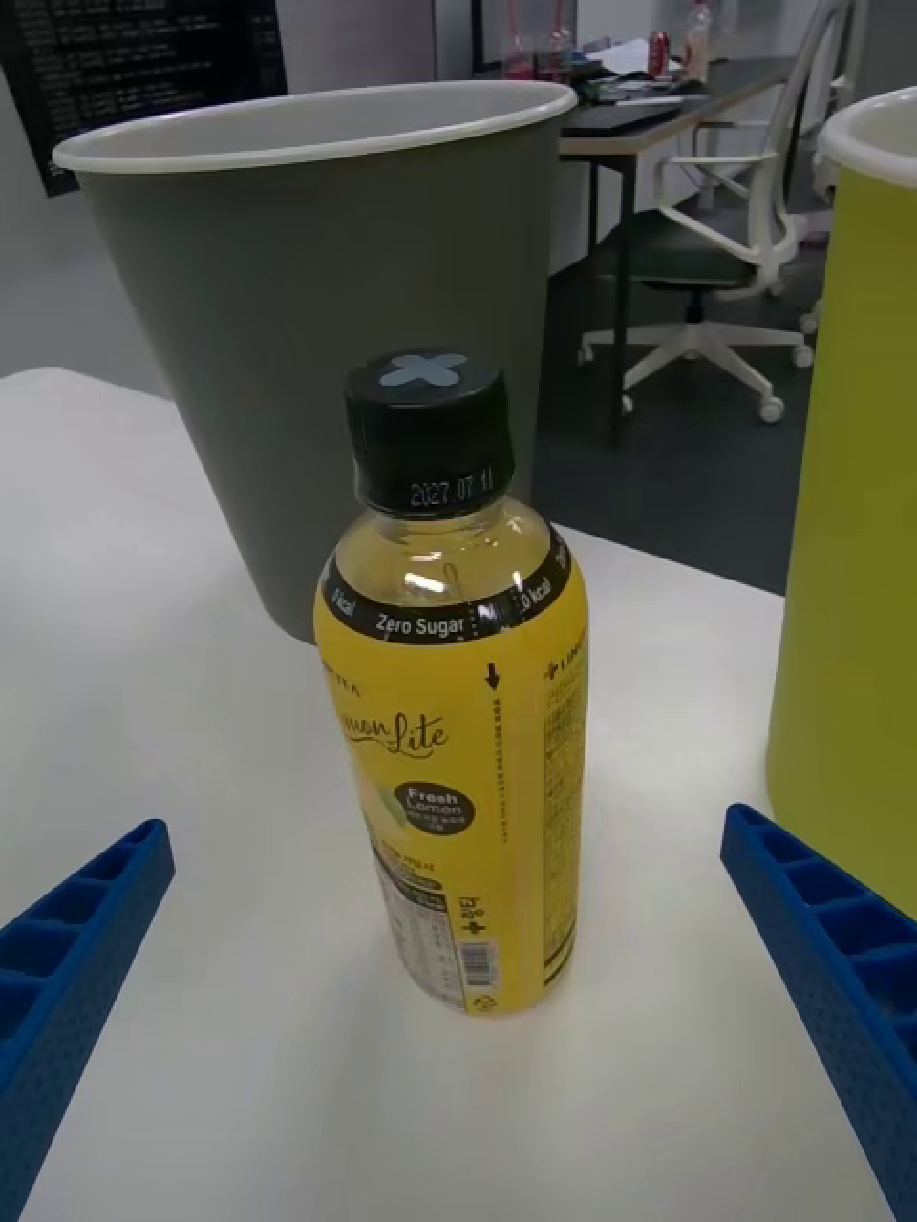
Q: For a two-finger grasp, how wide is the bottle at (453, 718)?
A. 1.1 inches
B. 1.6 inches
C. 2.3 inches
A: C. 2.3 inches
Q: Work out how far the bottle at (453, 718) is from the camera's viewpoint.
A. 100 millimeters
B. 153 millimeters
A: B. 153 millimeters
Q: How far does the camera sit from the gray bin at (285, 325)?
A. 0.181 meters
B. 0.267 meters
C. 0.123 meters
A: B. 0.267 meters
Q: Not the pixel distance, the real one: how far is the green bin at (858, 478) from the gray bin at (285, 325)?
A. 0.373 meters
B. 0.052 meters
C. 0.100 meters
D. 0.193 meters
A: D. 0.193 meters
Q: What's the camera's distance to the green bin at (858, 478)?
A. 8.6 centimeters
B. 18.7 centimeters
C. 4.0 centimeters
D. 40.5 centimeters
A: B. 18.7 centimeters
